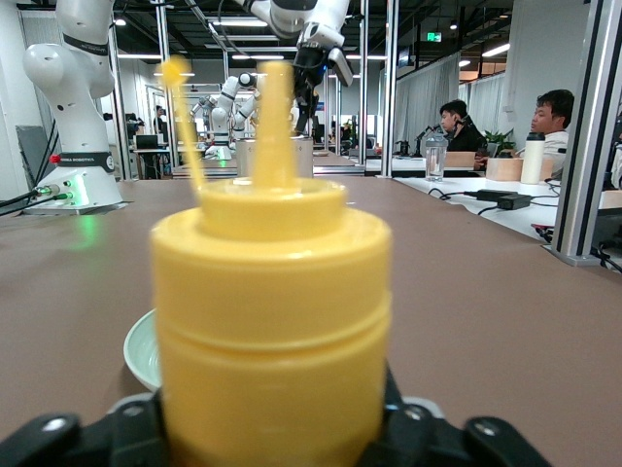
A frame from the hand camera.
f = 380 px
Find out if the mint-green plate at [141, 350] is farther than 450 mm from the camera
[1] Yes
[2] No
2
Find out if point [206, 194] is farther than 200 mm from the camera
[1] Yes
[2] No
2
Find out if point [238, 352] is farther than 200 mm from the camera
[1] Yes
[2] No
2
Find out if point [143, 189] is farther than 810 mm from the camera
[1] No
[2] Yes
2
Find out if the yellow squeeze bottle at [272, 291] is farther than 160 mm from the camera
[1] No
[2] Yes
1
